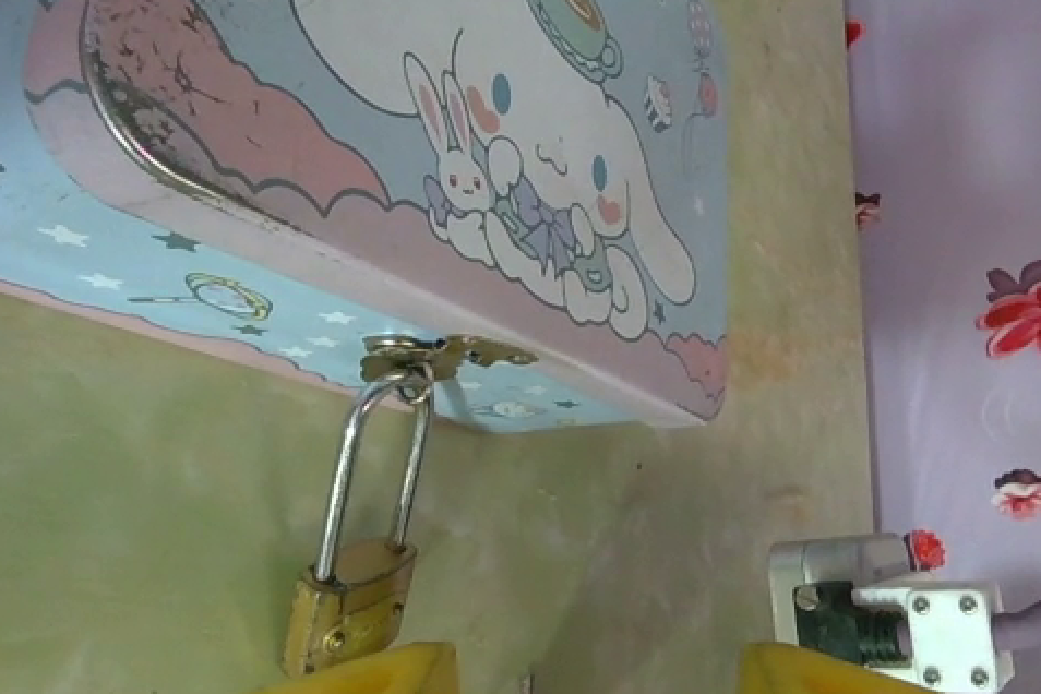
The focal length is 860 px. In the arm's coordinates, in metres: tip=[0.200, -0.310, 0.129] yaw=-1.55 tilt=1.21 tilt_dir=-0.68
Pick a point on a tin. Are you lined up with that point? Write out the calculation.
Tin: at (219, 127)
Going straight down, the gripper lands at: (45, 618)
Error right in the picture ≈ -0.029 m, ignoring height (the point only appears right of the landing spot because of the viewpoint)
Error up in the picture ≈ 0.061 m
Picture right, in the arm's axes = (cos(yaw), sin(yaw)) = (cos(-1.55), sin(-1.55)) = (0.021, -1.000)
Picture up, in the arm's axes = (-sin(yaw), cos(yaw)) = (1.000, 0.021)
Move = error right × picture right + error up × picture up = -0.029 × (0.021, -1.000) + 0.061 × (1.000, 0.021) = (0.060, 0.030) m
Goal = tip + move = (0.200, -0.310) + (0.060, 0.030) = (0.260, -0.280) m
Distance to move = √(0.060² + 0.030²) = 0.067 m
Lined up (within 0.02 m)? 0.067 ≥ 0.02, so no
